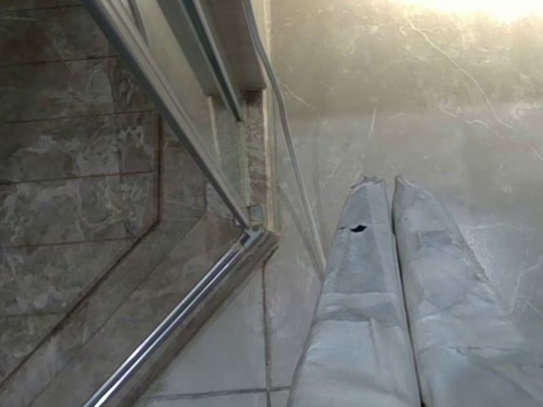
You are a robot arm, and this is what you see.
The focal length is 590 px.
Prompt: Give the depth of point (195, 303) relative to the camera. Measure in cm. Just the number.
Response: 52.5

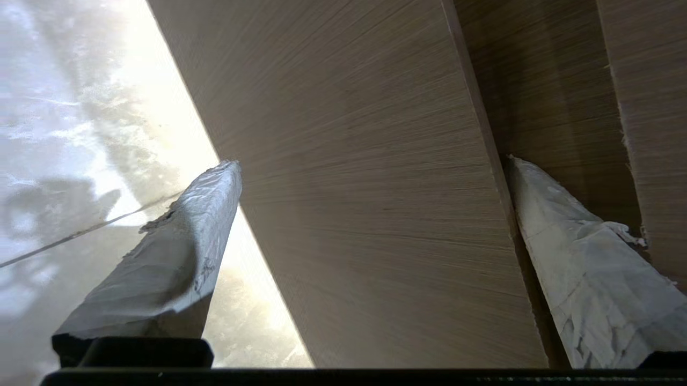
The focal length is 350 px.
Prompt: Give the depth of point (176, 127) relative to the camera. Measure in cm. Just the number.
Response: 48.5

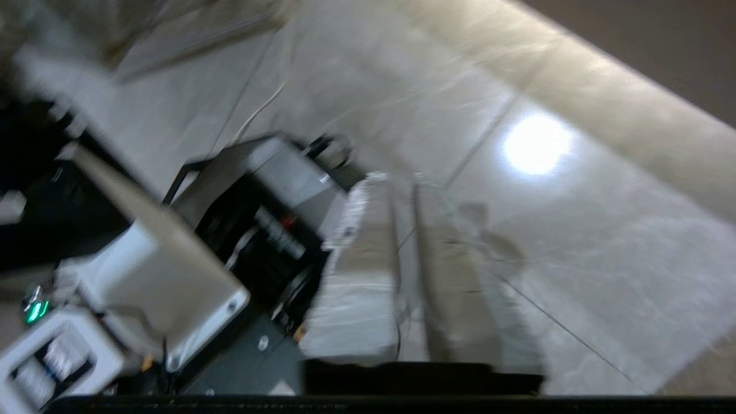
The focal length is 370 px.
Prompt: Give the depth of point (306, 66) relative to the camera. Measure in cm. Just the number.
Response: 86.6

